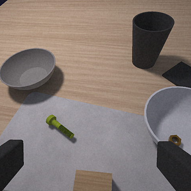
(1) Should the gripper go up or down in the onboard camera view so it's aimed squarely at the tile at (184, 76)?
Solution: That's a move up.
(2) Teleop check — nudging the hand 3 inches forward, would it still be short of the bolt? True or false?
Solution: True
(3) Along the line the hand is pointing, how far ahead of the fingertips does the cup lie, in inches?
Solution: Looks like 7.2 inches.
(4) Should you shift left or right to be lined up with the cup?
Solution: right
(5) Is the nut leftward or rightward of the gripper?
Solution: My answer: right.
